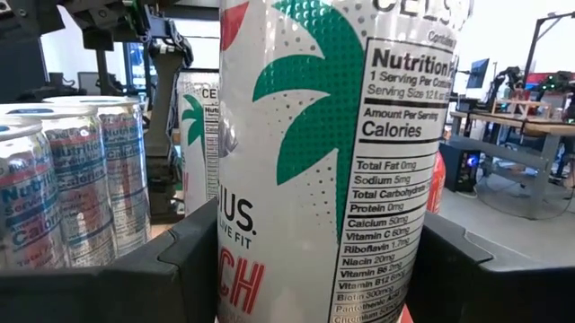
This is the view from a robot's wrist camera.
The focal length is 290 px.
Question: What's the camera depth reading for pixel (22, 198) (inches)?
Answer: 3.3

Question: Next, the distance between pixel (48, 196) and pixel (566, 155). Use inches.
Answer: 142.6

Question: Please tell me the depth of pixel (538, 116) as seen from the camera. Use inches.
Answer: 106.0

